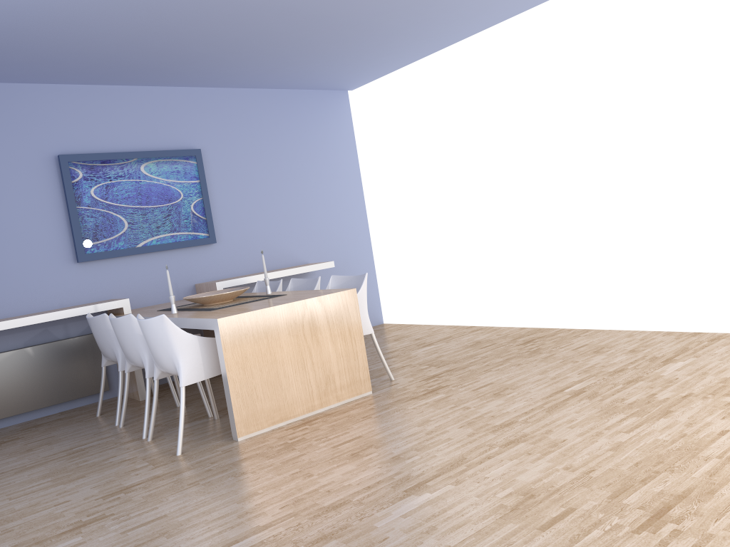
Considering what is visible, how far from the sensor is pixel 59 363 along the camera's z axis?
5.14 meters

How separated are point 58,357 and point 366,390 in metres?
2.67

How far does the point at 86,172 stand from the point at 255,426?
2948 millimetres

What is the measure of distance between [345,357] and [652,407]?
1841 millimetres

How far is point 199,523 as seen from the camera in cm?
258

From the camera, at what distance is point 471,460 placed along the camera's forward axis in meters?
2.81

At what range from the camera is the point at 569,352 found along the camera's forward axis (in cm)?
454

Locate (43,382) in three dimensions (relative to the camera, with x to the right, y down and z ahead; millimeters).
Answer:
(-2575, 875, 5057)

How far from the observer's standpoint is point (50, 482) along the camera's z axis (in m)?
3.41

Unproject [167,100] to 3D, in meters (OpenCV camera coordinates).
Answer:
(-1.83, -1.61, 5.88)

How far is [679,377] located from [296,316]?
224cm

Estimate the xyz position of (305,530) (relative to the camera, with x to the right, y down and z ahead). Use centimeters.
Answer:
(-22, 97, 237)

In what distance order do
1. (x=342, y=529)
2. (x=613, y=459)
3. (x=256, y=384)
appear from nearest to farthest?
(x=342, y=529)
(x=613, y=459)
(x=256, y=384)

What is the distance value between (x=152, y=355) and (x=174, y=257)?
2238 millimetres

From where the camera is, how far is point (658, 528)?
6.59 feet

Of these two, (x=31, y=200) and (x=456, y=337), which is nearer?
(x=31, y=200)

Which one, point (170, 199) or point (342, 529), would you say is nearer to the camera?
point (342, 529)

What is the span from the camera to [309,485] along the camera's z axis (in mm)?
2811

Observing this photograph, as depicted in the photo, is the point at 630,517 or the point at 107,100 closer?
the point at 630,517

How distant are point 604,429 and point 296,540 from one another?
1521mm

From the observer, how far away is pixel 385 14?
484 centimetres

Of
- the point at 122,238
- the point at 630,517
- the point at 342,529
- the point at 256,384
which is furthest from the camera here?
the point at 122,238

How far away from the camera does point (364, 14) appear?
4767 millimetres
